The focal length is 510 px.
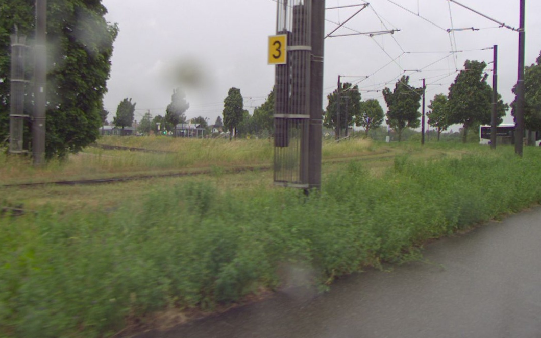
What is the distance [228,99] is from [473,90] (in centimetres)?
5713

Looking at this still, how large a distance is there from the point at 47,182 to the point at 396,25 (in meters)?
18.3

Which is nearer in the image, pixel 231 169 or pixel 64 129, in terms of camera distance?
pixel 231 169

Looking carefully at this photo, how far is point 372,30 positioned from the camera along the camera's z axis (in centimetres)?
2416

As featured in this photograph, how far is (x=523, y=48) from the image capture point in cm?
2137

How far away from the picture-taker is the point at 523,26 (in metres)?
21.3

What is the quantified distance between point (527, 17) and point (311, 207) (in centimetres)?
1844

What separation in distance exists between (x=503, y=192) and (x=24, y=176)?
9.69 meters

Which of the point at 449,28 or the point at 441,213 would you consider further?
the point at 449,28

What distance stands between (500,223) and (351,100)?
231 feet

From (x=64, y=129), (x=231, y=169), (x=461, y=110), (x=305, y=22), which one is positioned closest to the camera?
(x=305, y=22)

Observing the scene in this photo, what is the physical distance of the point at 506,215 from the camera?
8.52 meters

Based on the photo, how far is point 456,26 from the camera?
73.1ft

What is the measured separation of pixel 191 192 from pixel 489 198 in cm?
461

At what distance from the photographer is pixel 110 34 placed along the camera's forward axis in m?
19.6

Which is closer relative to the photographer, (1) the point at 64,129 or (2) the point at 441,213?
(2) the point at 441,213

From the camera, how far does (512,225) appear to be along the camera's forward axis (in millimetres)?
7939

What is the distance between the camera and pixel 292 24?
7.12m

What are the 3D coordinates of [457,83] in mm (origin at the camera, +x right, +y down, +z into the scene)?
(21324, -9572, 61291)

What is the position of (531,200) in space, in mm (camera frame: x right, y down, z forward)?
(4579, 515, 9743)

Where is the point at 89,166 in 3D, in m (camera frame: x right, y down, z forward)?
(-5.03, -0.06, 13.61)

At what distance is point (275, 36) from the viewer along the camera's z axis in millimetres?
7083

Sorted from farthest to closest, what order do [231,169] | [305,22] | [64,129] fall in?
[64,129]
[231,169]
[305,22]
